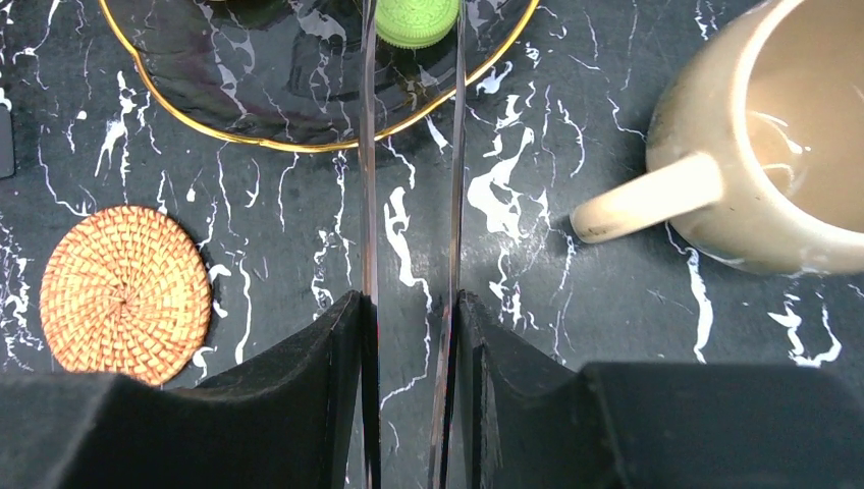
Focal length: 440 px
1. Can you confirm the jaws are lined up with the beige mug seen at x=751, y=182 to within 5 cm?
no
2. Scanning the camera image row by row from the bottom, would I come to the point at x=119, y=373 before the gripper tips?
yes
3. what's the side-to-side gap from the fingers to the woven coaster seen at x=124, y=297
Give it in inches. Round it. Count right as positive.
-7
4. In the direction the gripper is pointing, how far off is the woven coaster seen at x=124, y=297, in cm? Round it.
6
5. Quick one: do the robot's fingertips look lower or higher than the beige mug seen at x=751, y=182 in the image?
lower
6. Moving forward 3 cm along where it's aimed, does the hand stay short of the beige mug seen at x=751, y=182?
no
